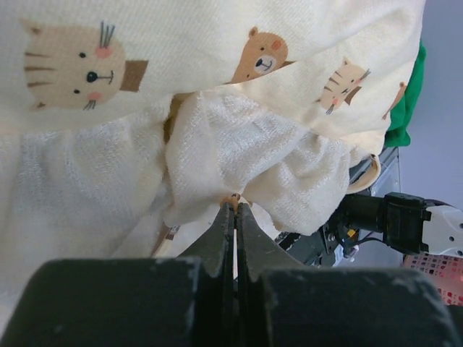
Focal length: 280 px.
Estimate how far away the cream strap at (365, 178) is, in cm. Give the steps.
True size ~ 3.2 cm
Endpoints: (355, 192), (379, 160)
Size in the image = sqrt((379 - 355)**2 + (192 - 160)**2) = 40 px
Distance from the camera = focal length * true size / size in the image = 280 * 3.2 / 40 = 22.4 cm
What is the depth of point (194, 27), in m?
0.082
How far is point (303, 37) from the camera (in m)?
0.108
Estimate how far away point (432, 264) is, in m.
0.802
